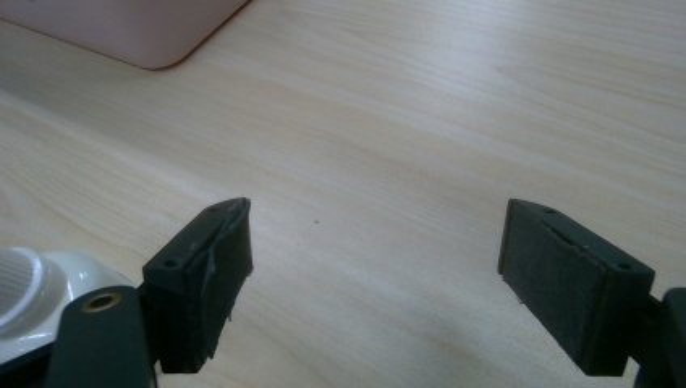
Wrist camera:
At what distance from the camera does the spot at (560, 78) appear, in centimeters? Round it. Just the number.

20

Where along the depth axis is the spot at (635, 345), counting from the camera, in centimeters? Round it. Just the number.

7

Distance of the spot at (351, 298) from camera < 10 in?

Yes.

